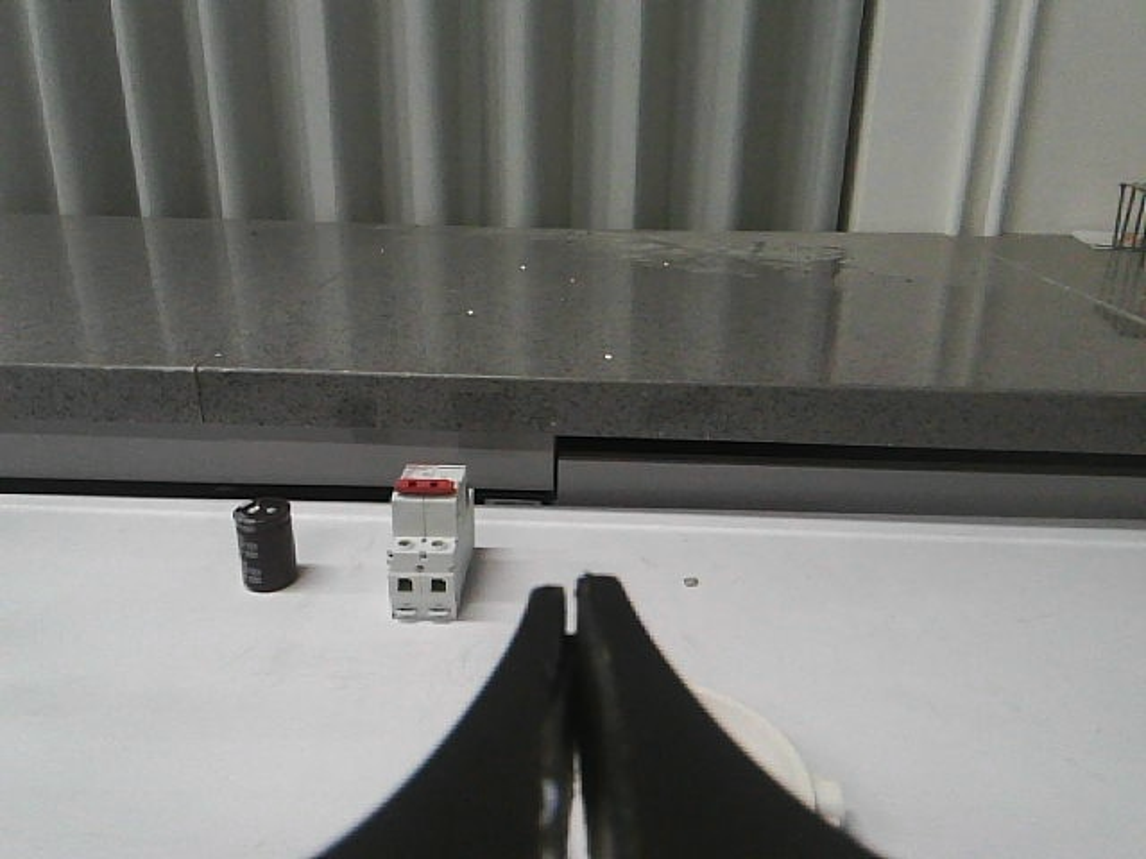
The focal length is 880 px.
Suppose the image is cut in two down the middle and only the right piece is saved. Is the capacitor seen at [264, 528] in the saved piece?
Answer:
no
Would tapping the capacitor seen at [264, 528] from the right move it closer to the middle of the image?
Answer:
no
